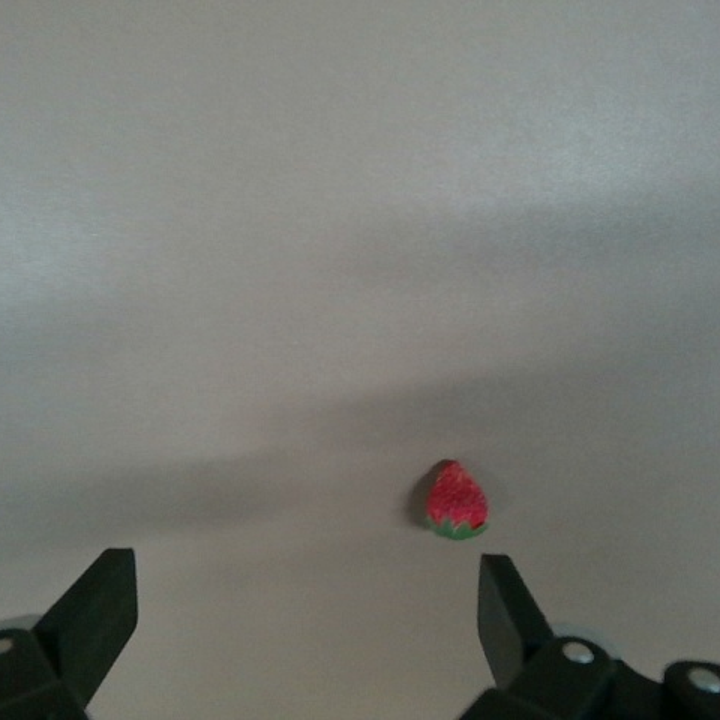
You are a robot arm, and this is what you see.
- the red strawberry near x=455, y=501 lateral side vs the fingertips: right
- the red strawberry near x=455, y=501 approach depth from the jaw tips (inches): 4
